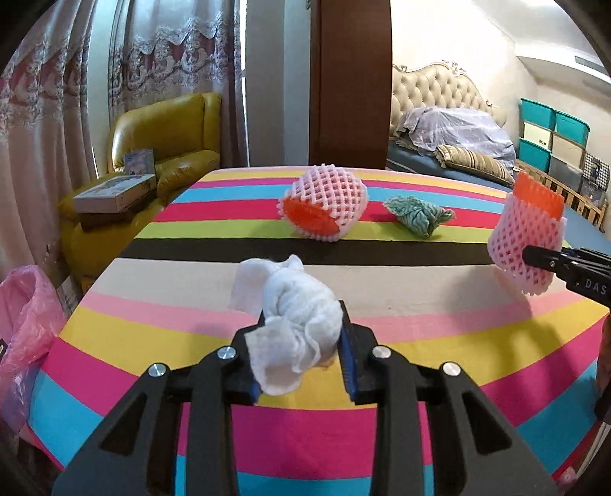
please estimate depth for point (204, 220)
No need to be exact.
11 inches.
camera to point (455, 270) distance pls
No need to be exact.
8 inches.
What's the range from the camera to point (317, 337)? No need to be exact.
3 inches.
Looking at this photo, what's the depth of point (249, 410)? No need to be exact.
4 inches.
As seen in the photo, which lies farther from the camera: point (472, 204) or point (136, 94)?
Point (136, 94).
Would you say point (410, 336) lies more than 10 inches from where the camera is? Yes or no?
No.
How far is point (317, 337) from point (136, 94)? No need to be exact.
81 inches.
